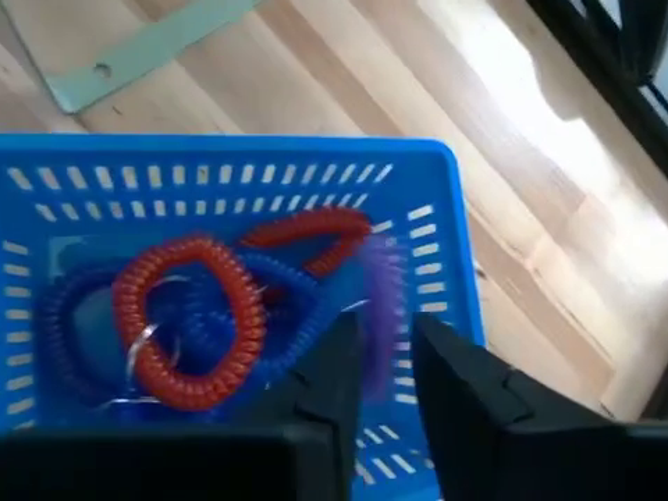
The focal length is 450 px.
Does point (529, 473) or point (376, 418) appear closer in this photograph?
point (529, 473)

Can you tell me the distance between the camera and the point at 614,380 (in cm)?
23.3

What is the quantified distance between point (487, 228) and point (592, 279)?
7.1 centimetres

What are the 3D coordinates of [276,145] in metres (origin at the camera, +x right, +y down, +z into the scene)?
(-0.017, -0.031, 0.134)

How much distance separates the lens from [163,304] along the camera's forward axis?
152 millimetres

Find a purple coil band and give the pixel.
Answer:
(380, 295)

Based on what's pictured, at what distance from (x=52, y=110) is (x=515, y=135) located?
0.218m

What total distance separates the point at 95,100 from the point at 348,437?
0.168m

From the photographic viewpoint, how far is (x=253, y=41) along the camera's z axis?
8.04 inches

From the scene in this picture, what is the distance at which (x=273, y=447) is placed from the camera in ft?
0.115

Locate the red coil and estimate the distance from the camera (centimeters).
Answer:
(187, 327), 14.5 centimeters

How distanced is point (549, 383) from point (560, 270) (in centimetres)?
5.9

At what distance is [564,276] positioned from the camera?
23.5cm

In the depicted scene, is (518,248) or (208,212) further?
(518,248)

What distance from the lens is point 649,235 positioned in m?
0.260

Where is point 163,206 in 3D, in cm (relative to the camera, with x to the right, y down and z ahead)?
(-5.9, -1.5, 15.8)

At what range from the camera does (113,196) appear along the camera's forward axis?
5.72 inches

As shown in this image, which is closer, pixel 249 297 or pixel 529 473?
pixel 529 473

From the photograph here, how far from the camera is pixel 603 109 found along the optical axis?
26.5cm

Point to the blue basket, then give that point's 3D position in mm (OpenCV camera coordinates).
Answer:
(174,146), at (-44, -29, 126)
